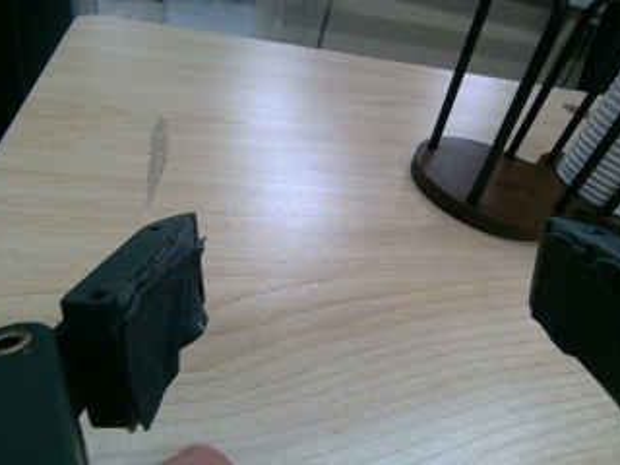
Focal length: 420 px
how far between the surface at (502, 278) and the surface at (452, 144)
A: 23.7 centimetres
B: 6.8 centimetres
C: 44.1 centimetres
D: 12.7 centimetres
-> D
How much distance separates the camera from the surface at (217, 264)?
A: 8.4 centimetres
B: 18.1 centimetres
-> B
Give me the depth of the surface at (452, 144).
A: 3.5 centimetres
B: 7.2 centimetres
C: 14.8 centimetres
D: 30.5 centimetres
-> D
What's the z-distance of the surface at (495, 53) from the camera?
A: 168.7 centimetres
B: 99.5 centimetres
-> A
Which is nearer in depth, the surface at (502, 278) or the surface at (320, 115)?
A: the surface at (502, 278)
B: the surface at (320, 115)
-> A
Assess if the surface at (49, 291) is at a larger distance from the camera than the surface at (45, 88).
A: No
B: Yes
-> A
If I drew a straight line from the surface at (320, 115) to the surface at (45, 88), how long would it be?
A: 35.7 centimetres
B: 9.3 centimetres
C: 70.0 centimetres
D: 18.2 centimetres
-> D
